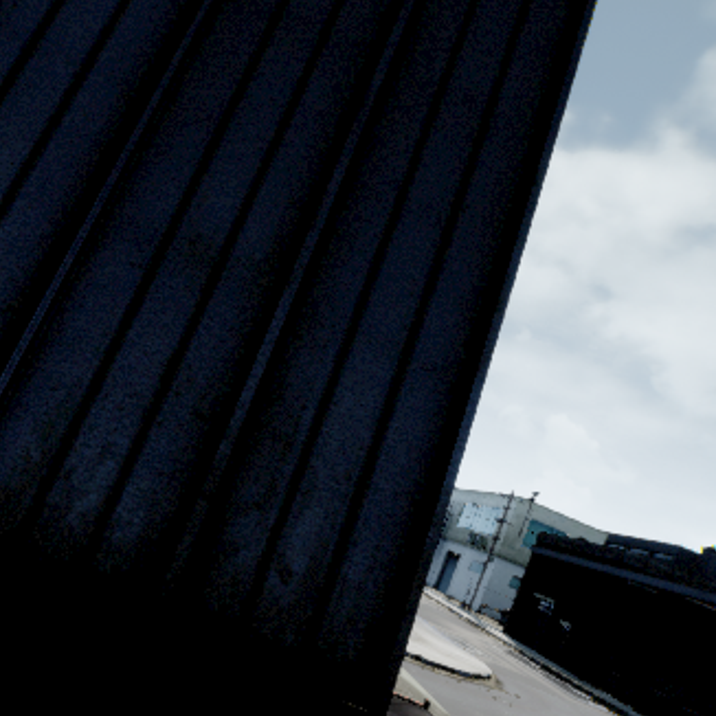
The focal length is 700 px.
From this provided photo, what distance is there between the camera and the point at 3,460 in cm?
393

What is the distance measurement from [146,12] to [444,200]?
8.61 ft

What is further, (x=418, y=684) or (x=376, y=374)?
(x=418, y=684)

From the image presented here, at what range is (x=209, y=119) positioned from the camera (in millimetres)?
5164

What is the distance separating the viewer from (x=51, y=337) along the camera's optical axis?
4.27 m

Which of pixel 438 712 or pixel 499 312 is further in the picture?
pixel 438 712

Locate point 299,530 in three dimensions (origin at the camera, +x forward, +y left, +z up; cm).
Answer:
(433, 38, -109)

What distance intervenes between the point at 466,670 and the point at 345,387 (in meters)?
20.5

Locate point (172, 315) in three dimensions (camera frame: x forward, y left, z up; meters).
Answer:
(4.56, 1.24, 0.27)

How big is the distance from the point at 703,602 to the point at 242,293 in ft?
111

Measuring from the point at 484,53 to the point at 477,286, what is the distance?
2107 millimetres

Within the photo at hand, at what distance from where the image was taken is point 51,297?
436cm

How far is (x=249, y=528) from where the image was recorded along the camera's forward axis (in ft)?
13.9

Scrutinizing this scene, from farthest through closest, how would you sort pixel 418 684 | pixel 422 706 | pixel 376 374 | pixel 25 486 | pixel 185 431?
pixel 418 684 → pixel 422 706 → pixel 376 374 → pixel 185 431 → pixel 25 486

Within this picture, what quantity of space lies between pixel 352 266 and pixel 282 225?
577 mm

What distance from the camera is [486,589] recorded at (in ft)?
186

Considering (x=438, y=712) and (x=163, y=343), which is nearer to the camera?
(x=163, y=343)

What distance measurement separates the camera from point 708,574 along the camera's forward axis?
39.6m

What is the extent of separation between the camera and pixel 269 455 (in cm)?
443

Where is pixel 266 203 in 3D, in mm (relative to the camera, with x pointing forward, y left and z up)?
(5067, 672, 1081)

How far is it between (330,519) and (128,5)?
4.04 m

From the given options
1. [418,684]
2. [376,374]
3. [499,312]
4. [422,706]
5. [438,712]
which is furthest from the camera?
[418,684]

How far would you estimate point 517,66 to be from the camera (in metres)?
6.20
